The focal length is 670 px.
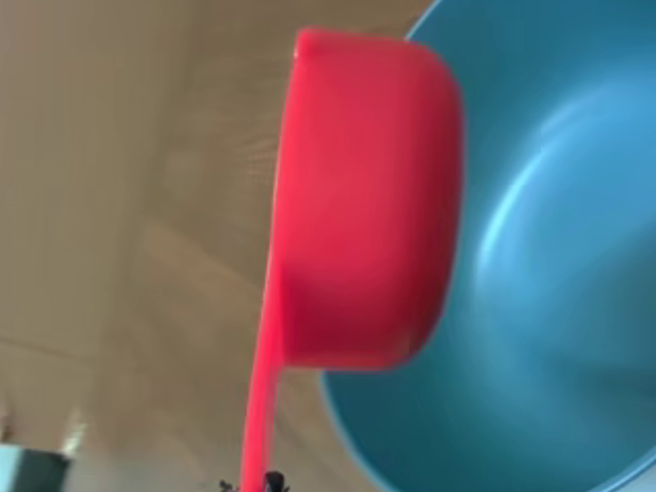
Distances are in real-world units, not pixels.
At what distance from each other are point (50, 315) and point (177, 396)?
386mm

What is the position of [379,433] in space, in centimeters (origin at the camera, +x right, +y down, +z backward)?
(1.6, 6.1, -21.4)

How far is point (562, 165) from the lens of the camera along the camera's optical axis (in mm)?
250

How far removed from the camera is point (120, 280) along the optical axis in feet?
3.116

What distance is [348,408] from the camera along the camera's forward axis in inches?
8.75

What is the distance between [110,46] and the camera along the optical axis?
34.47 inches

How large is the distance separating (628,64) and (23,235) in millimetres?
830

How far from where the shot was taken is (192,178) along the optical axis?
0.781 m

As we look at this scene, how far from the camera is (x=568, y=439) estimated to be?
0.689ft

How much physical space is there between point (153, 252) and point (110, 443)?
0.243m

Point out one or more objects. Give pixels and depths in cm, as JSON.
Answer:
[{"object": "scoop", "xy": [362, 211], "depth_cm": 10.3}]

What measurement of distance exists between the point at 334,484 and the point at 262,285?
7.80 inches

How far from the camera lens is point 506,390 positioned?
23.7 cm

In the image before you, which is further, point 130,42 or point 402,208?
point 130,42

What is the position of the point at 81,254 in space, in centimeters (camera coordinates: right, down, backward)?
(-35.1, 1.2, -92.3)

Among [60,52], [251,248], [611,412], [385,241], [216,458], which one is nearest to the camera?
[385,241]

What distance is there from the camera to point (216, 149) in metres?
0.734

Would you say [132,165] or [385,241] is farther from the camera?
[132,165]
